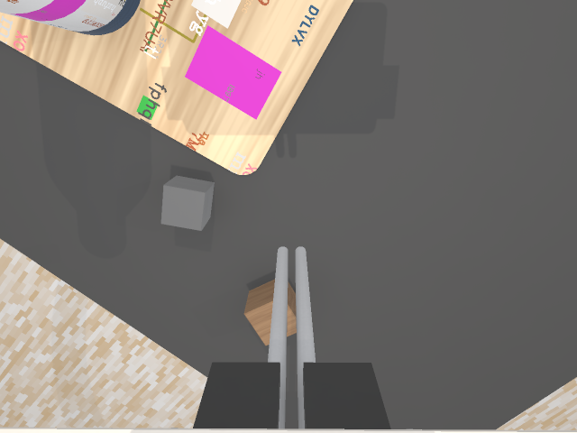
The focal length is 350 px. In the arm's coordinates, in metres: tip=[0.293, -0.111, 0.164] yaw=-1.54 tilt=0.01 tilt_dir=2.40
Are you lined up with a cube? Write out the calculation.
Cube: at (187, 202)
Going straight down, the gripper lands at: (292, 192)
Error right in the picture ≈ -0.064 m
Error up in the picture ≈ 0.001 m
Picture right, in the arm's axes = (cos(yaw), sin(yaw)) = (cos(-1.54), sin(-1.54)) = (0.031, -1.000)
Picture up, in the arm's axes = (-sin(yaw), cos(yaw)) = (1.000, 0.031)
Move = error right × picture right + error up × picture up = -0.064 × (0.031, -1.000) + 0.001 × (1.000, 0.031) = (-0.001, 0.064) m
Goal = tip + move = (0.293, -0.111) + (-0.001, 0.064) = (0.292, -0.047) m
Length of the move = √((-0.001)² + 0.064²) = 0.064 m
Lined up (within 0.02 m)? 0.064 ≥ 0.02, so no
